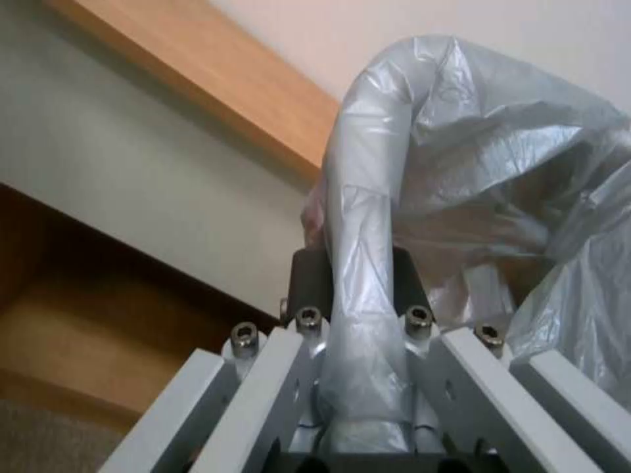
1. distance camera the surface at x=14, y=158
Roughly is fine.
It's 29 cm away.
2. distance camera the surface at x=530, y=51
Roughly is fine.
It's 61 cm away.
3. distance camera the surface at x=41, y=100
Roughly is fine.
It's 27 cm away.
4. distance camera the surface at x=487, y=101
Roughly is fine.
It's 15 cm away.
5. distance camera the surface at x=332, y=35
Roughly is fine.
It's 58 cm away.
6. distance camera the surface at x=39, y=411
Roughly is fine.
It's 44 cm away.
